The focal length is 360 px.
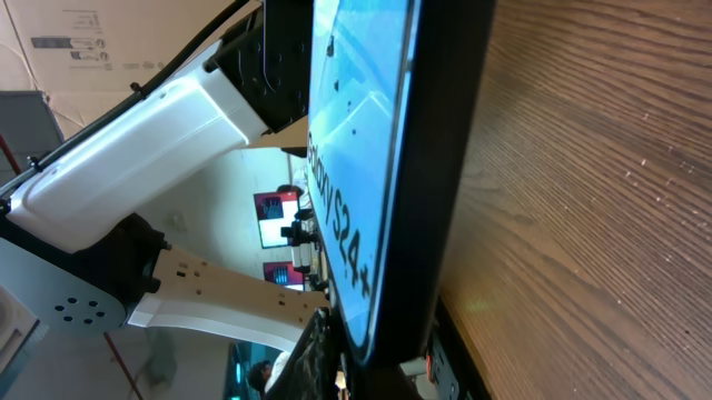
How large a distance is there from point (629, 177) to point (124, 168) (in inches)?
11.99

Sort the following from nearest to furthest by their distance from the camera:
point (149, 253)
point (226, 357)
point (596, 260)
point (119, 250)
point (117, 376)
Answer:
point (596, 260)
point (119, 250)
point (149, 253)
point (117, 376)
point (226, 357)

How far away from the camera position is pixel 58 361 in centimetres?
338.1

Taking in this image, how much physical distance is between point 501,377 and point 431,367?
132mm

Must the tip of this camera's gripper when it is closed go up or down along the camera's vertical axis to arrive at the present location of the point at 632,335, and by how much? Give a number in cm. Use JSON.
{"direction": "down", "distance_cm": 4.1}

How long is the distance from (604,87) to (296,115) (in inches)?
7.04

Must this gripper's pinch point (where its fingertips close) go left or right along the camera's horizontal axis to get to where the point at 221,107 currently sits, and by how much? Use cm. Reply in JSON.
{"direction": "left", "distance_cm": 8.1}

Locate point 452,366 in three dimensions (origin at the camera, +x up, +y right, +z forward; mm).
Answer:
(-187, 111, 401)

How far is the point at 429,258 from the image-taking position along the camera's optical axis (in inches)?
1.64

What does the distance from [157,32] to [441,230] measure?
2.844 ft

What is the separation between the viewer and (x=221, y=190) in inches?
164.64

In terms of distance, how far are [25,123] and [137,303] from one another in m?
3.90

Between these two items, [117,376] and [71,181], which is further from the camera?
[117,376]

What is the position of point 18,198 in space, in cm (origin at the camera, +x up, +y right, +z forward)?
(0.0, -22.4, 23.9)

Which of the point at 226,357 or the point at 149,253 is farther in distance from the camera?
the point at 226,357

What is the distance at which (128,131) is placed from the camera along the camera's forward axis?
0.23 metres

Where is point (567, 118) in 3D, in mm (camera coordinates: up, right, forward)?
(52, 139, 232)

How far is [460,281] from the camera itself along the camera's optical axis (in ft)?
1.35

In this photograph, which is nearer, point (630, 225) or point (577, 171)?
point (630, 225)

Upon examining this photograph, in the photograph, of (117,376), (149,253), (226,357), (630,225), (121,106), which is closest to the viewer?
(630,225)

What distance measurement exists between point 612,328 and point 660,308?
0.117 ft

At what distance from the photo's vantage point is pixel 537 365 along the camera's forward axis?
0.28 meters

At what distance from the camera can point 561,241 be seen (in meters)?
0.25

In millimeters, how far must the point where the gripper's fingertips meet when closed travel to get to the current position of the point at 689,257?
171

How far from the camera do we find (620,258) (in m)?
0.20

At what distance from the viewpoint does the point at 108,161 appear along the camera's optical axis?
23.5cm

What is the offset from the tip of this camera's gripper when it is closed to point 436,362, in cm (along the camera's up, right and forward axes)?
(-16.7, 10.3, 34.5)
